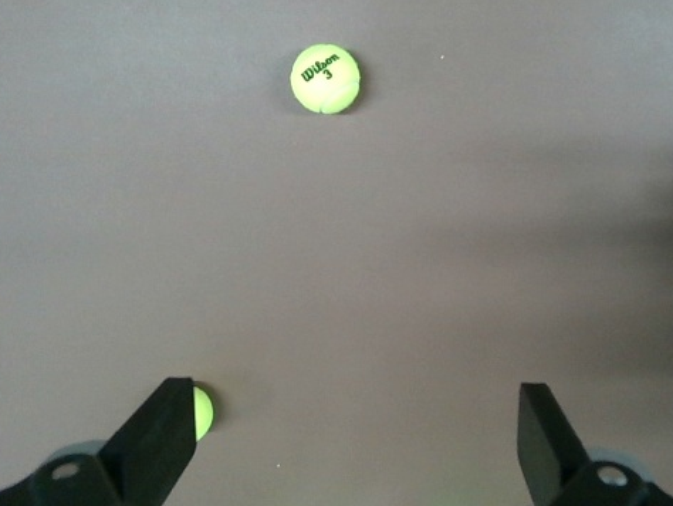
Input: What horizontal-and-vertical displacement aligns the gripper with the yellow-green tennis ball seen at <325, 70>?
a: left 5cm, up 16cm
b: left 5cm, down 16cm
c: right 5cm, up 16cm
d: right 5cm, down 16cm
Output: a: left 5cm, up 16cm
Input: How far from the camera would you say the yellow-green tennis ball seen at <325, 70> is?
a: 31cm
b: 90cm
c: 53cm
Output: c: 53cm
